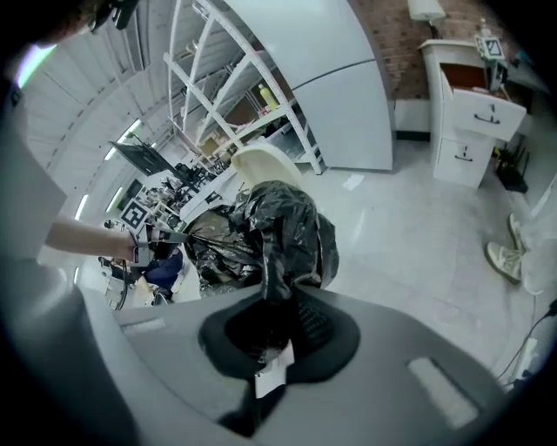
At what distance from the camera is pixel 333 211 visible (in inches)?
33.58

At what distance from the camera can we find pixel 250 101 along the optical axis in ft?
4.76

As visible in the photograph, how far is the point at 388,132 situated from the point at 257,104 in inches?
67.03

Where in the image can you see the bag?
[234,234]

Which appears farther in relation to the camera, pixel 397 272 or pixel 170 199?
pixel 170 199

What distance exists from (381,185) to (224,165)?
244.1cm

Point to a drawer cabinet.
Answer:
[473,121]

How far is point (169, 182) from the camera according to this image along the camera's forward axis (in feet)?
11.84

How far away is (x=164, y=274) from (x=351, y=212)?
185.0 centimetres

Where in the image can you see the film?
(276, 253)

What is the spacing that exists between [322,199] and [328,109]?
24.12 inches

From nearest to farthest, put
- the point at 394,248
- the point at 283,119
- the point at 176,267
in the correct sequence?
the point at 394,248
the point at 283,119
the point at 176,267

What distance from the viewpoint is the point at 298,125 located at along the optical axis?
32.23 inches

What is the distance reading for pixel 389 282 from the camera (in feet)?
1.55

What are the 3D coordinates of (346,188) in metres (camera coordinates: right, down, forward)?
(0.477, -0.229, 0.885)

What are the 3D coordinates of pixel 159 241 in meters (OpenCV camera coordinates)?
(-0.309, 0.055, 0.265)

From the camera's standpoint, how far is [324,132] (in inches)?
31.39

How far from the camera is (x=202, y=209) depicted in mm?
1328

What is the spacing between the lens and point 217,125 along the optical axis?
2.21m

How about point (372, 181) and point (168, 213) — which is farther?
point (168, 213)
